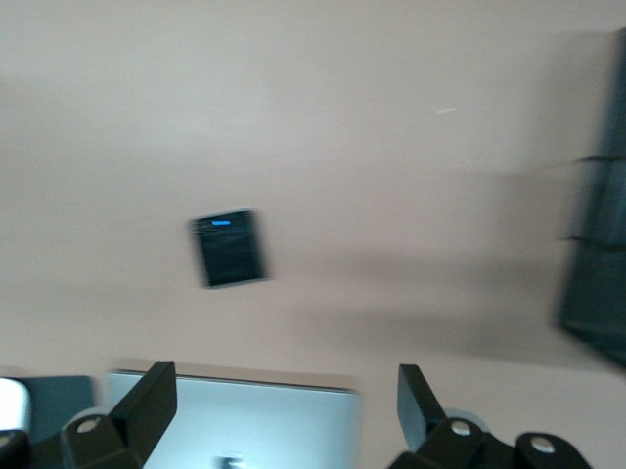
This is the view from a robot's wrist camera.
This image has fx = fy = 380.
Q1. how far past point (491, 452) is point (463, 310), depth-wise
Use m. Number only.
A1. 0.336

Q2. How far back from the lens is point (597, 27) (m)? Number only.
A2. 0.386

Q3. Where along the depth axis is point (352, 453), counting from the camera (m)? Number only.
A3. 0.468

Q4. Estimate the real-world distance between point (178, 201) and point (245, 187). Use m. Number only.
A4. 0.078

Q5. Give me the range from the camera to point (52, 286). Use m. Number only.
A5. 0.448

Q6. does point (245, 187) exceed 0.99 meters in distance from the camera
(yes/no)
A6. No

